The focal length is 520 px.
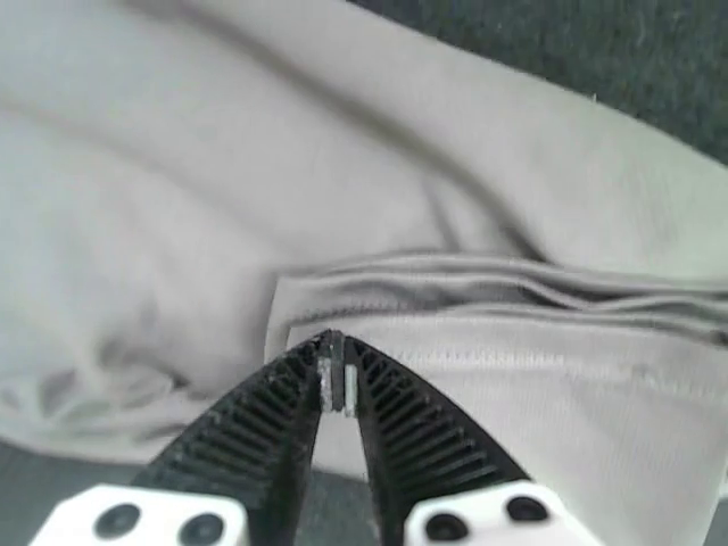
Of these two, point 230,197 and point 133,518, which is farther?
point 230,197

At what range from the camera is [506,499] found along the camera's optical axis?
77 millimetres

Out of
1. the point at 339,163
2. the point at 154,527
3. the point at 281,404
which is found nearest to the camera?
the point at 154,527

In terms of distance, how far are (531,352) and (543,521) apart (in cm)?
8.5

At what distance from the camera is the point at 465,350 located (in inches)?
6.01

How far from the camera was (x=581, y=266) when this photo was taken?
0.147 metres

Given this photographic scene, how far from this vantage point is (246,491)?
0.266ft

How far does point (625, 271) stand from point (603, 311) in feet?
0.044

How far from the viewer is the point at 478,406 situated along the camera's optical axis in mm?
159

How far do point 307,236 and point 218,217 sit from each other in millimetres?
27

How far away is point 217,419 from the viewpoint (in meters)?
0.097

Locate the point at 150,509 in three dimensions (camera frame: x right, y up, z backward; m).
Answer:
(-0.029, -0.034, -0.074)

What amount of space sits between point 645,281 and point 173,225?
0.137 m

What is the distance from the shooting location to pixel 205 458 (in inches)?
3.45

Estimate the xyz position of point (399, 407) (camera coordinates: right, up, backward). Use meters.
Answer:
(0.008, -0.028, -0.101)

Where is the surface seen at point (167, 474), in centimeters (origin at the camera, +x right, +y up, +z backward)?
(-3.1, -3.4, -8.4)

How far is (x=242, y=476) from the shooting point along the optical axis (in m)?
0.085

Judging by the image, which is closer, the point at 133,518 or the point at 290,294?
the point at 133,518

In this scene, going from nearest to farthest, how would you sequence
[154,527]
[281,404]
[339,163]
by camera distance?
[154,527], [281,404], [339,163]

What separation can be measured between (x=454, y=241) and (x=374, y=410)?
0.064 metres

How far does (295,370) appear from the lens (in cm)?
11.7

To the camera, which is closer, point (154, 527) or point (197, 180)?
point (154, 527)
